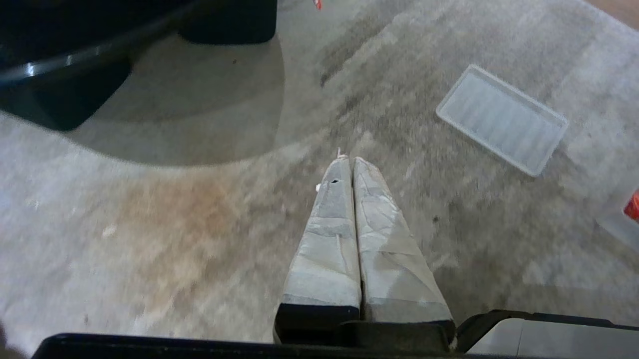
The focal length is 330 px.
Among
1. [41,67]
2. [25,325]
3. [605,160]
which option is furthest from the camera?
[605,160]

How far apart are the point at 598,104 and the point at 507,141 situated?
26.4 centimetres

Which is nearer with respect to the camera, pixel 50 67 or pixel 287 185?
pixel 50 67

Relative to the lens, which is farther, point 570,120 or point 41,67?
point 570,120

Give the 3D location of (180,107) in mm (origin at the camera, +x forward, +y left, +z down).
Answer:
(763, 325, -184)

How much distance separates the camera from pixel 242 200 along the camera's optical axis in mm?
691

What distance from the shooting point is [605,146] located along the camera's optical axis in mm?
740

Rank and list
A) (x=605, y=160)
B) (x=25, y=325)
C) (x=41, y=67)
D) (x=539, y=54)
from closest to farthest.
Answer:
1. (x=41, y=67)
2. (x=25, y=325)
3. (x=605, y=160)
4. (x=539, y=54)

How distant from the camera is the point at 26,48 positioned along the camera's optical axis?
11.15 inches

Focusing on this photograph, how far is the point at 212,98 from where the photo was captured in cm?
77.1

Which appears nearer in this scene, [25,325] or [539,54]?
[25,325]

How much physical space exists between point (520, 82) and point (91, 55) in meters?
0.880

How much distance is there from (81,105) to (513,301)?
39.25 inches

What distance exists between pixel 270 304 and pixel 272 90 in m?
0.483

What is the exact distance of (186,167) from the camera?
28.14 inches

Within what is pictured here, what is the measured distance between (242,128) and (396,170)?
360 mm

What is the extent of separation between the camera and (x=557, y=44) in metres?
0.837

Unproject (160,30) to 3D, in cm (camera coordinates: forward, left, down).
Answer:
(30.1, 14.7, -14.5)

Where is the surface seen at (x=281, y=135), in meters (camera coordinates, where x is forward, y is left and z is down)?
(0.741, 0.085, -0.114)

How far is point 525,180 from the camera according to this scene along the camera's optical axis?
0.711m

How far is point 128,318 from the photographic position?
616 mm

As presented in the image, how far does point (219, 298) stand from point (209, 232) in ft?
0.443

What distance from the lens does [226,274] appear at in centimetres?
64.2
